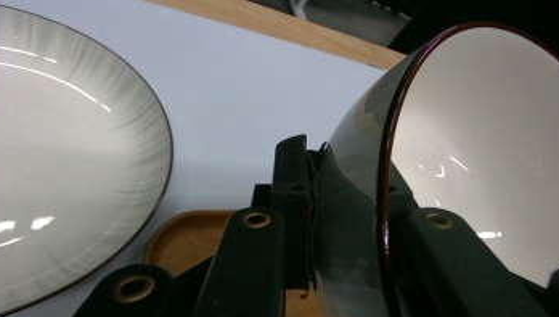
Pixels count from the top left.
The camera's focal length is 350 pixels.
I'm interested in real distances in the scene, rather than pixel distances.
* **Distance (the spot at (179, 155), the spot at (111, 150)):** 4.5 cm
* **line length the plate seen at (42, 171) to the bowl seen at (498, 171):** 23.8 cm
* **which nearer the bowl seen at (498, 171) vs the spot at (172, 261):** the bowl seen at (498, 171)
